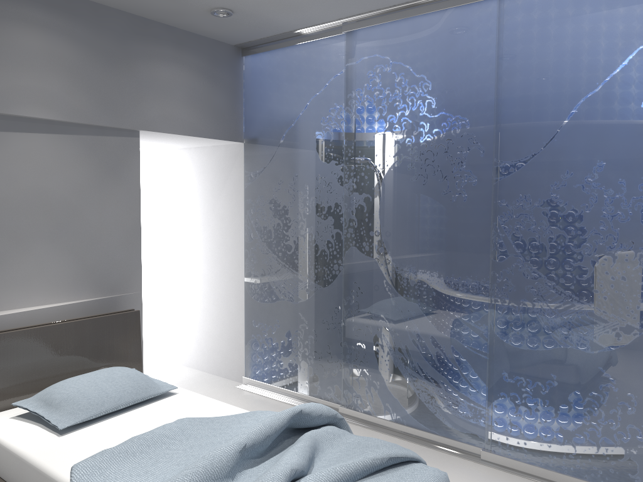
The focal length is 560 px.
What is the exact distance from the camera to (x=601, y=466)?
9.44 ft

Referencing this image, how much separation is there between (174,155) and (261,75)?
4.16 ft

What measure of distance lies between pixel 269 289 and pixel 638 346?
257 centimetres

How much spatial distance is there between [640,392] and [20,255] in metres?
3.41

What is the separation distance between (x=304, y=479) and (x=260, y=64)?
3224 mm

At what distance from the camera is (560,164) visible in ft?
9.61

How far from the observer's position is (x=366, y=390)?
3818 millimetres

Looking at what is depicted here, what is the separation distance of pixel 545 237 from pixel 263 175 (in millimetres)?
2210

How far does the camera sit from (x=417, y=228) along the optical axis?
3.51 meters

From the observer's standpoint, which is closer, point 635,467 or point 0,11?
point 635,467

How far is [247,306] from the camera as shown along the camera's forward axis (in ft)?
15.0

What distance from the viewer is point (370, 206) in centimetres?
372

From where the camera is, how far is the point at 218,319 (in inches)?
190

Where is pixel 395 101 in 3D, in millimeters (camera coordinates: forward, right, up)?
(3558, 475, 893)

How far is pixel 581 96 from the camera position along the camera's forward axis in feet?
9.34

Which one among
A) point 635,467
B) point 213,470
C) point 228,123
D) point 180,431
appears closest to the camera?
point 213,470

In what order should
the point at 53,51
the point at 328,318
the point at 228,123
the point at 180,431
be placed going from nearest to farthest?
1. the point at 180,431
2. the point at 53,51
3. the point at 328,318
4. the point at 228,123

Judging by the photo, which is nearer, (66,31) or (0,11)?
(0,11)

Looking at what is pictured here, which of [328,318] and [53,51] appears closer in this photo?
[53,51]

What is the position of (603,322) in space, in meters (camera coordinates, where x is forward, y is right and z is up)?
(2.84, 1.44, -0.41)

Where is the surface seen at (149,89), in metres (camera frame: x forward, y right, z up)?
(3.78, -1.17, 1.03)

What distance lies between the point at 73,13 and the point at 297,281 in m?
2.29

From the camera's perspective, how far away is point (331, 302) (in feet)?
13.1
